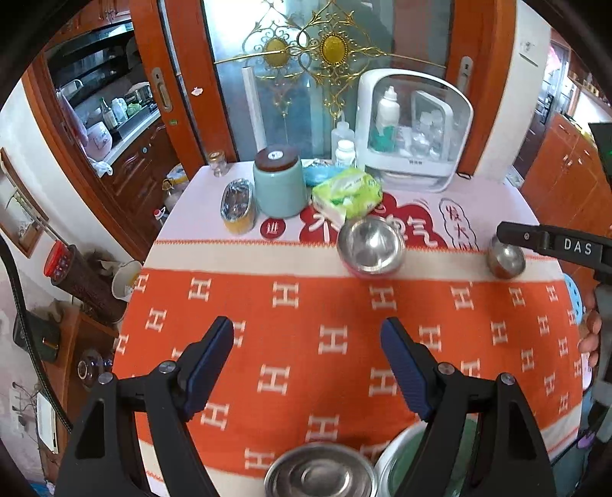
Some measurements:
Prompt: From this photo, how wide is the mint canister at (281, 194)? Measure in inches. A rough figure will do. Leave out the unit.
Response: 4

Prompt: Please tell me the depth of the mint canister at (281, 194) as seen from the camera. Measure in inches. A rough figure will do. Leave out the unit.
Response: 18

